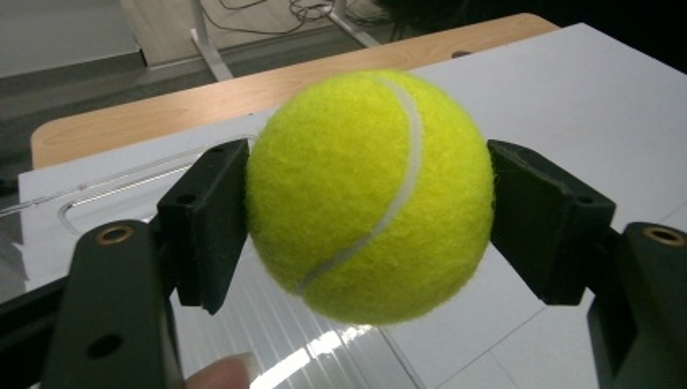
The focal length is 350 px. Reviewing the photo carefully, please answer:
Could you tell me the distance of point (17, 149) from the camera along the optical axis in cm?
123.7

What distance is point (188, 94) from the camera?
417 mm

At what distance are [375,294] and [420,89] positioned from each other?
0.053m

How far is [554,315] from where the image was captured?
250 mm

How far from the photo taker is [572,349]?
0.235 metres

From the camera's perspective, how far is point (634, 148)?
0.390 metres

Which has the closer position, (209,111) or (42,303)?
(42,303)

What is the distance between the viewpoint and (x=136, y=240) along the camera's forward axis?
0.236 ft

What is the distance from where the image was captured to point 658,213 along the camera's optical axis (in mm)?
327

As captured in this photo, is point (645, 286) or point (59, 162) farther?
point (59, 162)

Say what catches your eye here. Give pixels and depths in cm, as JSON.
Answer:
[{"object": "ball", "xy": [370, 195], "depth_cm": 7.9}]

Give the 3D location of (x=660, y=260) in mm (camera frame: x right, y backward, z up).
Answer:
(59, -65, -12)

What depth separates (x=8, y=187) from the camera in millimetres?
1096

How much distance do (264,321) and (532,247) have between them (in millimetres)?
185

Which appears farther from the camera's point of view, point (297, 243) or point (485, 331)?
point (485, 331)

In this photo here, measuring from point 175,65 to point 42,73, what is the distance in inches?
21.06

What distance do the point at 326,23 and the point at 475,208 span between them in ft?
7.380

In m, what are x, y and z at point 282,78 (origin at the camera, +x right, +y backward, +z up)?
(-0.079, -0.454, 0.150)
